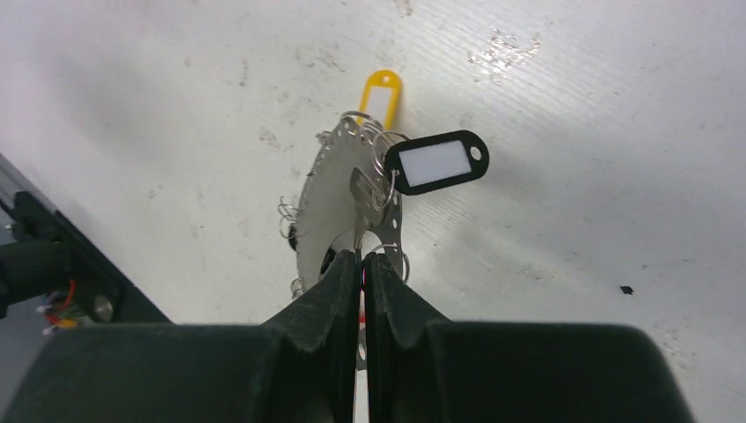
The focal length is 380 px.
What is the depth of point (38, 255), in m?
0.398
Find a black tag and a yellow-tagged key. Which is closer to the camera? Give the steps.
Black tag: pixel (436, 162), depth ≈ 18.0 cm
Yellow-tagged key: pixel (379, 101), depth ≈ 24.4 cm
Compare the depths: 18.0 < 24.4
Answer: black tag
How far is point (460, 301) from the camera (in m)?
0.248
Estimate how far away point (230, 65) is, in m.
0.291
